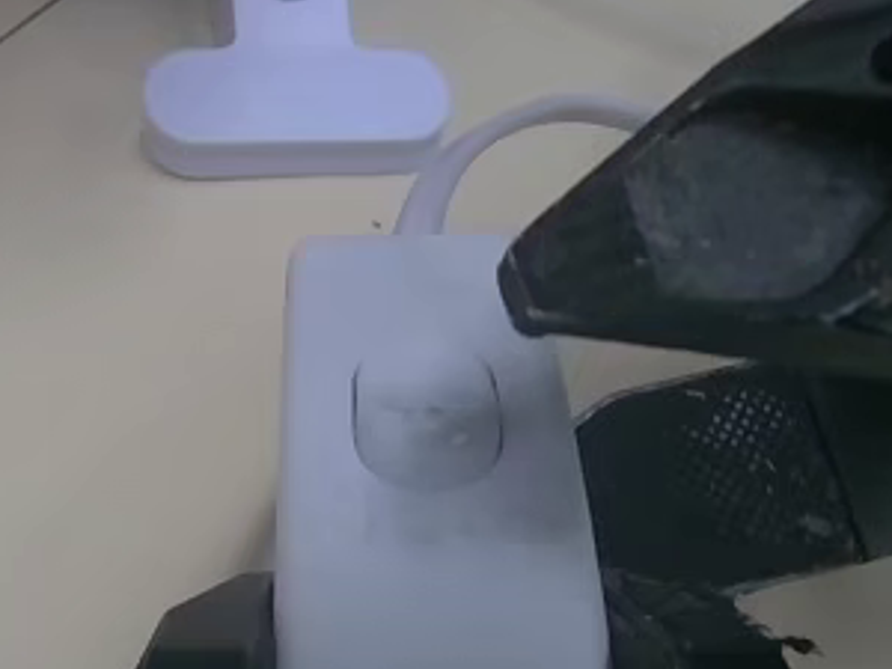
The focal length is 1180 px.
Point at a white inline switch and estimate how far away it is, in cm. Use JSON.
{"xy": [438, 572], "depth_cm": 8.5}
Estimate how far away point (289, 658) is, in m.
0.082
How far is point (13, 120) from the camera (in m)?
0.287
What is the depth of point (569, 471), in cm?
8.9
